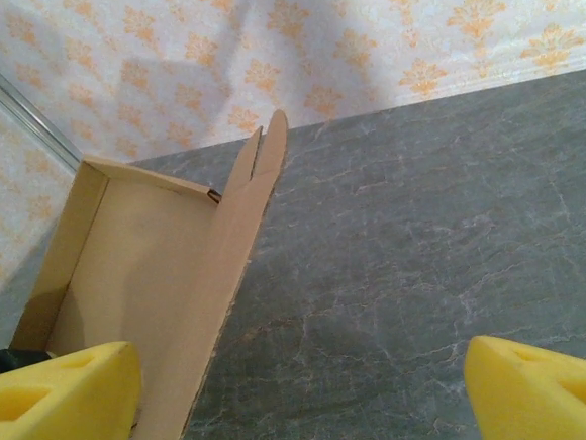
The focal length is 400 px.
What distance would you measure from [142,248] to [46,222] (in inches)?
22.54

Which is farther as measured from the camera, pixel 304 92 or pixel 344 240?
pixel 304 92

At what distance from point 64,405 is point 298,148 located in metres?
0.536

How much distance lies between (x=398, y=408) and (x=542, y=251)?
0.581 ft

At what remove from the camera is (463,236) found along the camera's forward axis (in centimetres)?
37.2

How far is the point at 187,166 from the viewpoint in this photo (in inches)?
27.39

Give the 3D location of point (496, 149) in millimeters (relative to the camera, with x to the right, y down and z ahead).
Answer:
(221, -77, 421)

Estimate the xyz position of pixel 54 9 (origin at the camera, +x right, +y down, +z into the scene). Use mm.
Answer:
(-354, -311, 576)

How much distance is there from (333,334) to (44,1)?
0.618m

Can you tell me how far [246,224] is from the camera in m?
0.169

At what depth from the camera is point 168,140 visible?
732 millimetres

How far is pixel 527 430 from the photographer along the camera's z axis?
7.1 centimetres

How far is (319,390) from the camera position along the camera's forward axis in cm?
33.7

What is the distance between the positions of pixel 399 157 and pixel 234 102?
28.5cm

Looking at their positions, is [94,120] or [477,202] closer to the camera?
[477,202]

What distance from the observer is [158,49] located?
1.904 feet

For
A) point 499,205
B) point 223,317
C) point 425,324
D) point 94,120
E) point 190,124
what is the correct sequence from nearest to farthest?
1. point 223,317
2. point 425,324
3. point 499,205
4. point 190,124
5. point 94,120

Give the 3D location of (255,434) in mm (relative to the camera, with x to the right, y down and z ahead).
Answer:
(-32, 180, 337)

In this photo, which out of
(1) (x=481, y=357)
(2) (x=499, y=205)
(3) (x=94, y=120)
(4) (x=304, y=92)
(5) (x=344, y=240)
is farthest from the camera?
(3) (x=94, y=120)

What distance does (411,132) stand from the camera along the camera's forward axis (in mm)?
499

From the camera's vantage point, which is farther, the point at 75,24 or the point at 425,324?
the point at 75,24

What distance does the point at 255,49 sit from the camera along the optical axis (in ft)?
1.761

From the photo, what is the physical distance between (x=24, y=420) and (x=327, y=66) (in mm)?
531
